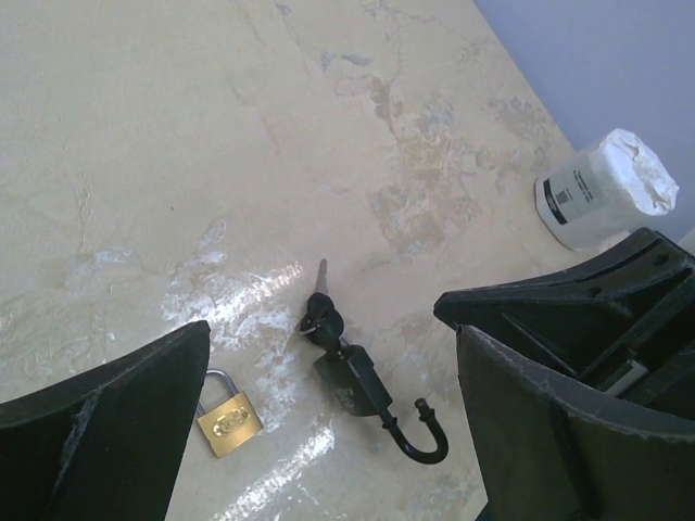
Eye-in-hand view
1. If this photo were rotated 180 degrees, which side of the black KAIJING padlock at <345, 366> would the brass padlock at <232, 422> be on: right or left?
right
2. If you nudge a selection box from the brass padlock at <232, 422> to the black KAIJING padlock at <345, 366> on this image using arrow keys, do you press left or right?
right
